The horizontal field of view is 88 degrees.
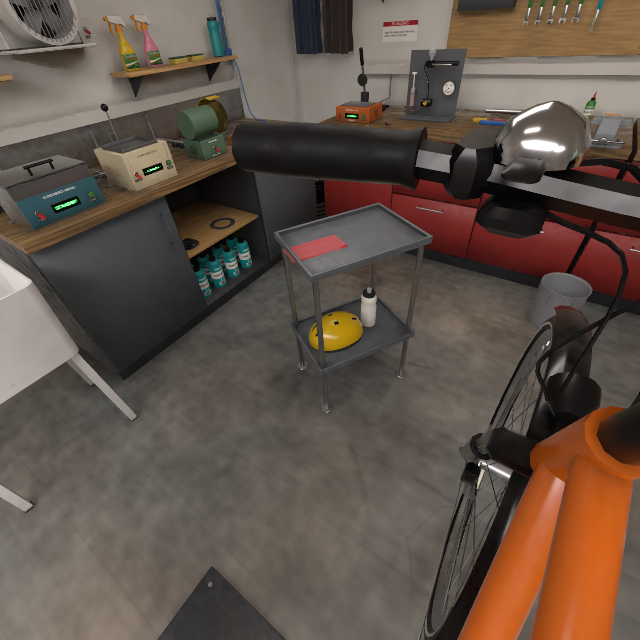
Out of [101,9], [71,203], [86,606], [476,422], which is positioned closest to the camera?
[86,606]

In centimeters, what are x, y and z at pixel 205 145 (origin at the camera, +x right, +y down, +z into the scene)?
(-62.9, -95.9, 180.4)

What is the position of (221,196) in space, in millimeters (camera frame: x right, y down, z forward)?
(-712, -892, 2373)

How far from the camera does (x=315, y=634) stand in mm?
1054

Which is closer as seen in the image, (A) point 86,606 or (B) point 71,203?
(A) point 86,606

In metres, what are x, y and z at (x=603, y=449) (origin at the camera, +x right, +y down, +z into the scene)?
(0.197, 0.090, 0.228)

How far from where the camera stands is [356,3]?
2.353 meters

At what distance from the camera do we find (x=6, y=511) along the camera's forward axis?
139.4 cm

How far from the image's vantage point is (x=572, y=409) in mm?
359

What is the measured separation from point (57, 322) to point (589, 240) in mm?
2614

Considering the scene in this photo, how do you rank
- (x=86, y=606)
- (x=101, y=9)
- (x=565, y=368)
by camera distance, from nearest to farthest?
1. (x=565, y=368)
2. (x=86, y=606)
3. (x=101, y=9)

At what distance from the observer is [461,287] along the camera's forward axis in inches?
90.40

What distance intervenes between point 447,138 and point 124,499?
247.6 cm

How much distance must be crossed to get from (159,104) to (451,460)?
2.581 metres

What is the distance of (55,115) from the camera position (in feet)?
5.533

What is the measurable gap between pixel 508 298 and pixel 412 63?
1643mm

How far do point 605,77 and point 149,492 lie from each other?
3237mm

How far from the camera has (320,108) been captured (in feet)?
9.722

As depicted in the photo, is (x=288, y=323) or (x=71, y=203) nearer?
(x=71, y=203)

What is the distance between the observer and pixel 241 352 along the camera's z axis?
1.979 m

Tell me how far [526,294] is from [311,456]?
1774 mm

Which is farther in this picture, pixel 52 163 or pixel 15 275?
pixel 52 163

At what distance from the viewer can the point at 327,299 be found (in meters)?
2.296
